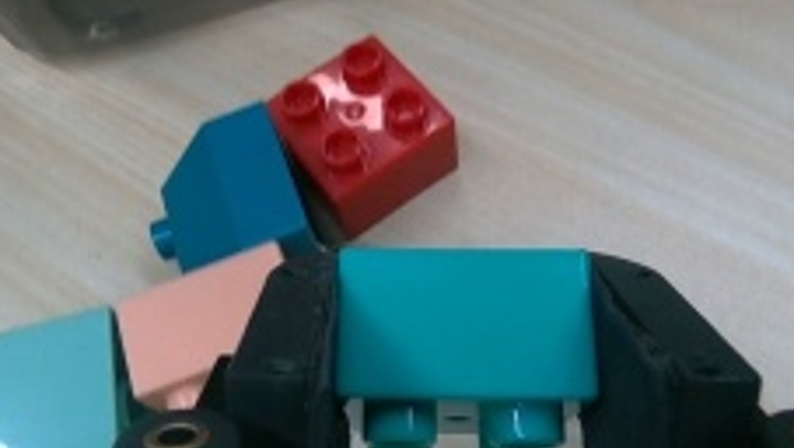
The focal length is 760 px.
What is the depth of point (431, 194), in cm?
17.5
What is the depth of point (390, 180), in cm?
16.3
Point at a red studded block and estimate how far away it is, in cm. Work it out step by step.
Pixel: (365, 131)
Edge pixels: (326, 68), (412, 196)
Span in the image = sqrt((412 - 326)^2 + (196 - 68)^2) = 154 px
True span: about 3.4 cm
Depth = focal length * true span / span in the image = 760 * 3.4 / 154 = 16.8 cm
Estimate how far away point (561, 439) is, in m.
0.09
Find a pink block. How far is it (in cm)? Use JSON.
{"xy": [180, 323], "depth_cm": 13.4}
